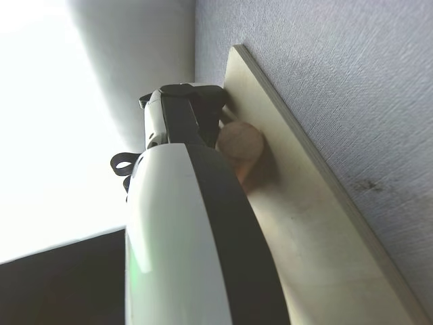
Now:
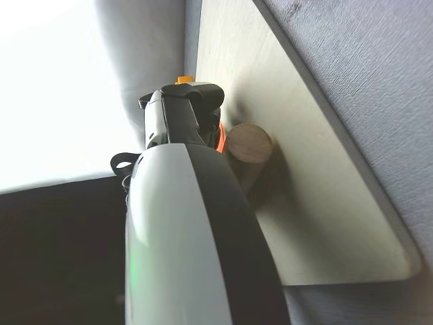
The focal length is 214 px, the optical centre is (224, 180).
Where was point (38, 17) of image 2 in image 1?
[40, 107]
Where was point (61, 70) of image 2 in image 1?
[67, 149]
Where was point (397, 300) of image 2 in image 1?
out of view
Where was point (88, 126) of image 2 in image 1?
[98, 192]
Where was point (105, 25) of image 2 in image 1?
[111, 106]
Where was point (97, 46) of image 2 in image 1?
[104, 124]
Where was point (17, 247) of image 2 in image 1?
[35, 308]
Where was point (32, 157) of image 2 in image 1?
[44, 225]
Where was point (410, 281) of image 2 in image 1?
out of view
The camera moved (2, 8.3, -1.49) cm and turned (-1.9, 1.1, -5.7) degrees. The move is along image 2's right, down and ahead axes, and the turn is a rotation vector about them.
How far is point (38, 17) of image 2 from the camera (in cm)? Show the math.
Same point in image 1: (40, 107)
Lens distortion: too large to triangulate
Depth ≈ 23.4 cm
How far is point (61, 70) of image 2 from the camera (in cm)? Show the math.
Same point in image 1: (67, 149)
Lens distortion: too large to triangulate
Depth ≈ 28.9 cm
